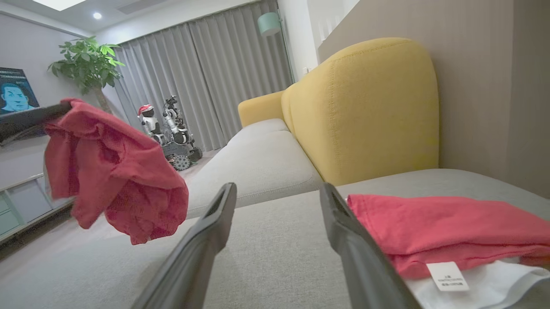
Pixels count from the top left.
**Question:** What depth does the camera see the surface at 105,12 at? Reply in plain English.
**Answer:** In this image, the depth of the surface at 105,12 is roughly 2782 millimetres.

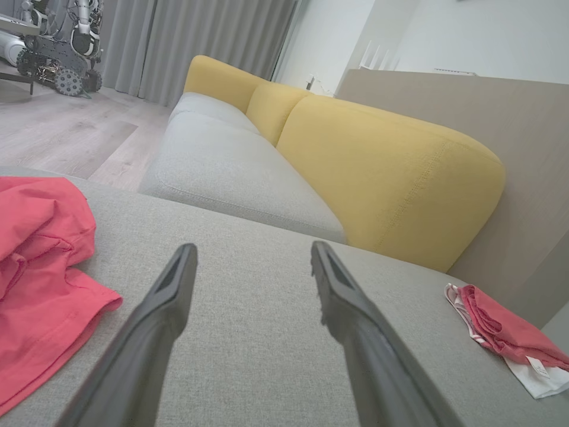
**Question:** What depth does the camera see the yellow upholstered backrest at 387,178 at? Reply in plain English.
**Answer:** In this image, the depth of the yellow upholstered backrest at 387,178 is roughly 836 millimetres.

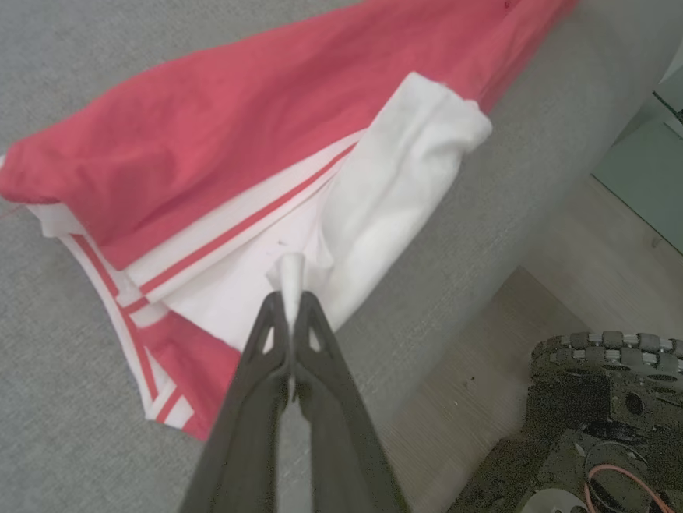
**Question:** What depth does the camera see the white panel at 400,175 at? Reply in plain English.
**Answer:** In this image, the depth of the white panel at 400,175 is roughly 137 millimetres.

